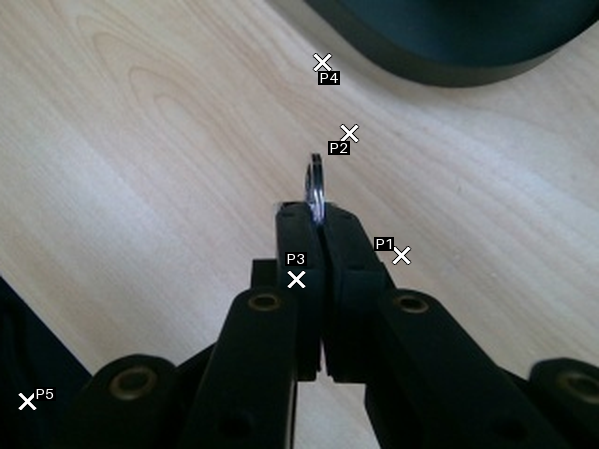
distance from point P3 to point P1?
Around 5.7 inches, point to point.
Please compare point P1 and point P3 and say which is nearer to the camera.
That would be point P3.
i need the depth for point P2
The depth is 8.5 inches.
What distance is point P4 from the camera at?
Roughly 8.5 inches from the viewpoint.
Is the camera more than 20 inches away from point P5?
no
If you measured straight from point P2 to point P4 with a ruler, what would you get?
Just about 1.6 inches.
